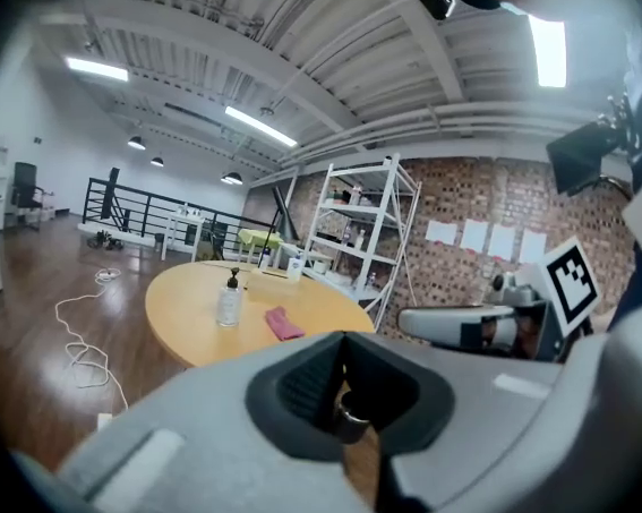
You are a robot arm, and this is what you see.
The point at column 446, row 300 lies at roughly 4 feet from the camera.
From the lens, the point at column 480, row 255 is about 4 feet away.
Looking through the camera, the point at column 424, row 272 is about 5 feet away.
